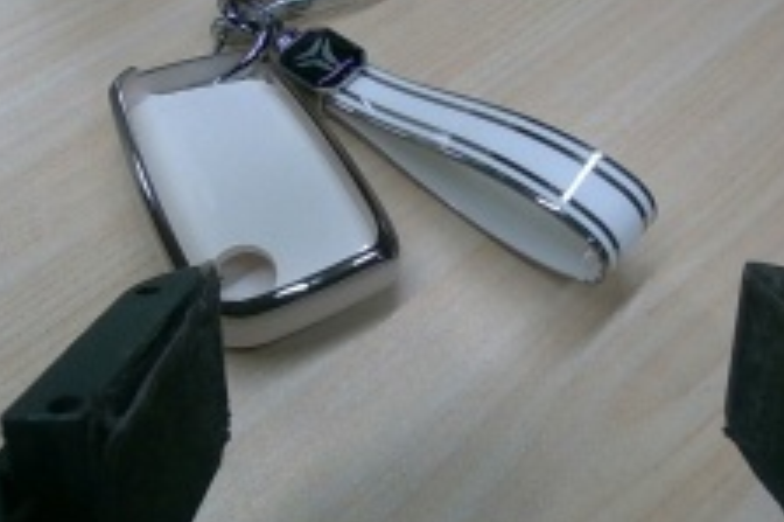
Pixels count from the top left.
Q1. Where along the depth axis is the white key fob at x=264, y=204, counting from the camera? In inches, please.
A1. around 5.6 in

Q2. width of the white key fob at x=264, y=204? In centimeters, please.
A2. around 3.7 cm

